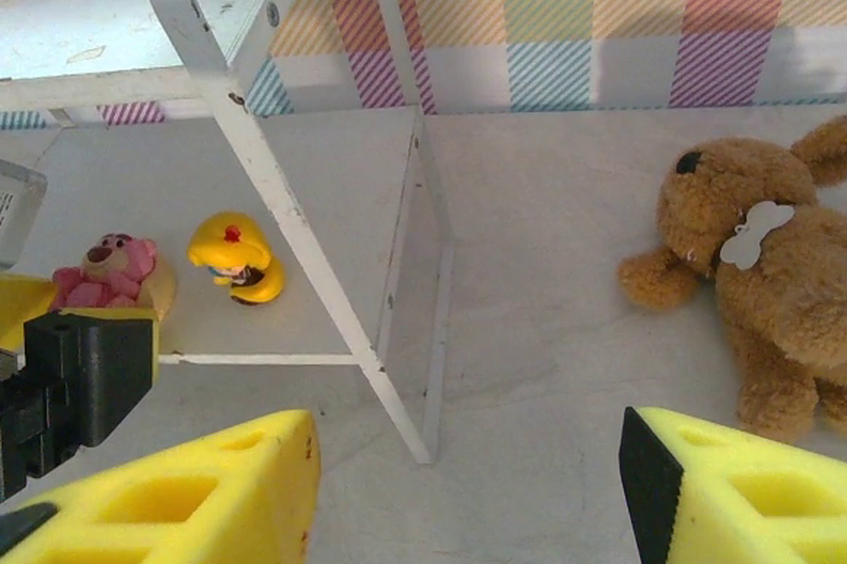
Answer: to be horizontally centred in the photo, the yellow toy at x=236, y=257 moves right.
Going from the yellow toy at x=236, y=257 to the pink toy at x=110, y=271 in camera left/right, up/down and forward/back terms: 3.0 in to the left, 0.4 in down and 0.9 in forward.
